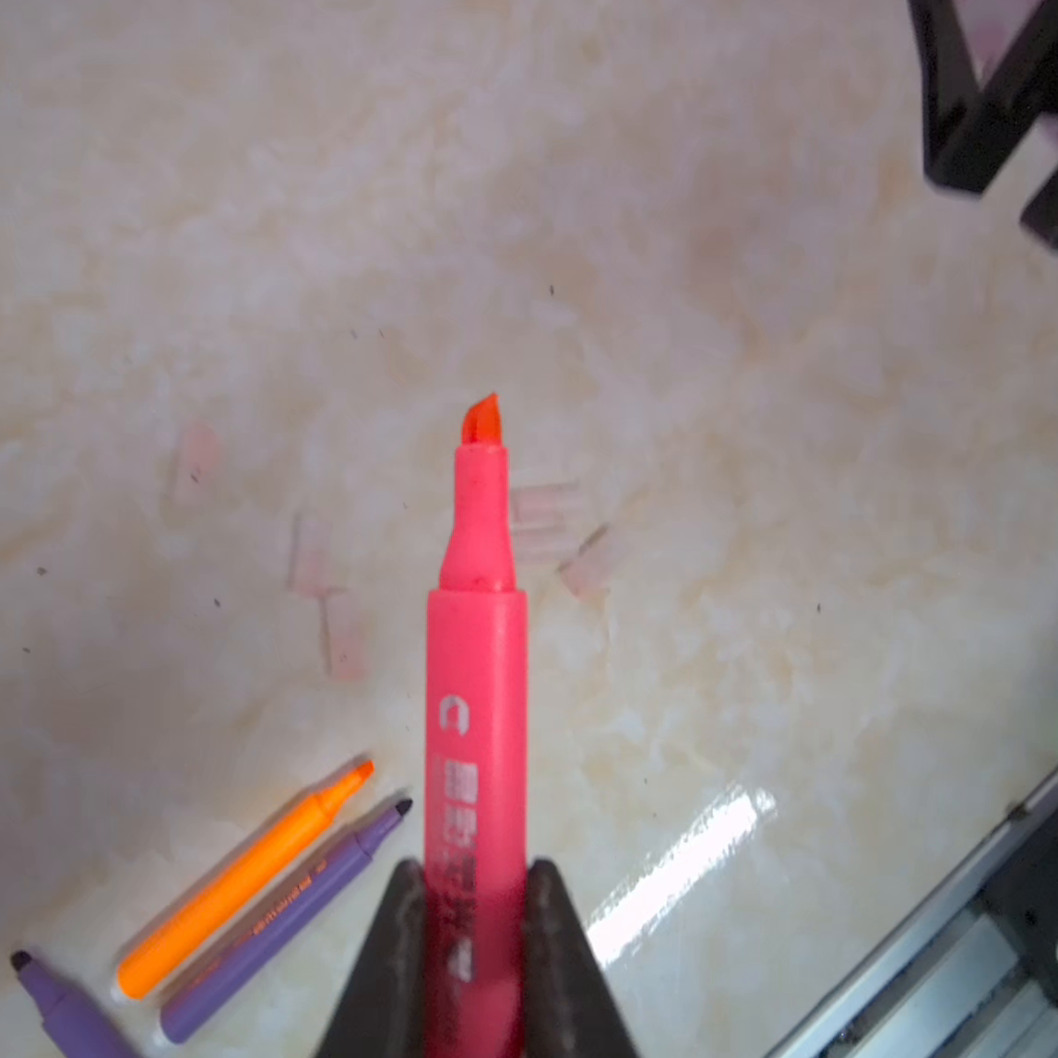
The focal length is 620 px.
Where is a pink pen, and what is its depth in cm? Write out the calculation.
Location: (479, 602)
Endpoints: (427, 745), (526, 746)
Apparent size = √((526 − 427)² + (746 − 745)²) = 99 px
Real size ≈ 1.4 cm
Depth = focal length × real size ÷ apparent size = 620 × 1.4 ÷ 99 = 8.8 cm
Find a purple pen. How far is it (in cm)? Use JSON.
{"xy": [306, 895], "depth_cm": 25.1}
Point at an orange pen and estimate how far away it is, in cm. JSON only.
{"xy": [172, 945], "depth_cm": 24.3}
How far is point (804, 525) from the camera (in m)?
0.326
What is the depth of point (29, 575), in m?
0.286
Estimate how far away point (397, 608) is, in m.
0.297
